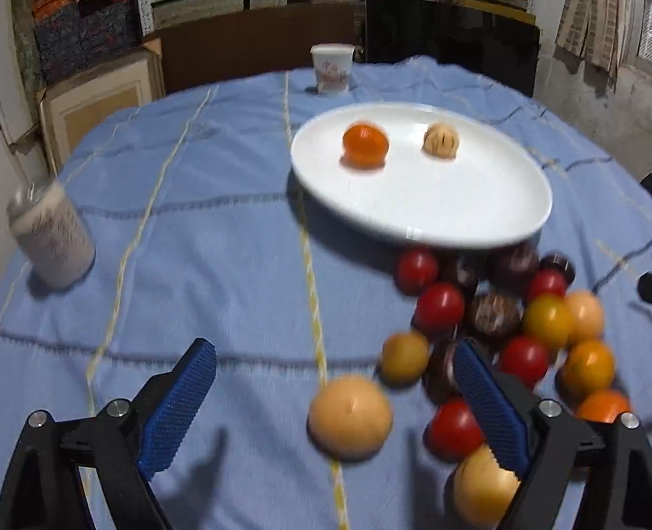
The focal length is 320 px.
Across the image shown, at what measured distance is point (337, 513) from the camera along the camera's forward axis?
0.12m

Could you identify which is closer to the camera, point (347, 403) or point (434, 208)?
point (347, 403)

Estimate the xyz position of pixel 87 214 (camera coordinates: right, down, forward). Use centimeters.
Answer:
(-26.2, -5.3, 27.6)

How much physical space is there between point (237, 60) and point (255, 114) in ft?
3.02

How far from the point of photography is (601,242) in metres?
0.24

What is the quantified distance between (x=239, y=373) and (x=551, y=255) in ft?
0.77

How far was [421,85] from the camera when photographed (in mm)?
514

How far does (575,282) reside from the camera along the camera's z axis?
0.21 meters

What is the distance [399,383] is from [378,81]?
0.56 meters

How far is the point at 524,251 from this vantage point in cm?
20.1

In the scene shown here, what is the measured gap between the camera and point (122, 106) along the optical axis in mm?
1006

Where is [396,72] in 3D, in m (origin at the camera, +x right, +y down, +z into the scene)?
(0.149, -0.414, 0.587)

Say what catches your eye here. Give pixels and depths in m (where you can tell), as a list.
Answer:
- pale orange fruit [350, 417]: 0.131 m
- drink can [51, 242]
- pale striped fruit [441, 140]: 0.308 m
- paper cup [333, 68]: 0.448 m
- orange mandarin [365, 146]: 0.283 m
- white plate [474, 216]: 0.259 m

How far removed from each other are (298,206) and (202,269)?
10.2cm

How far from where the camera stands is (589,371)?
0.430 ft

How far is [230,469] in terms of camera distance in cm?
13.7

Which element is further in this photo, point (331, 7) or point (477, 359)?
point (331, 7)

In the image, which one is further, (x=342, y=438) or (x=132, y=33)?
(x=132, y=33)
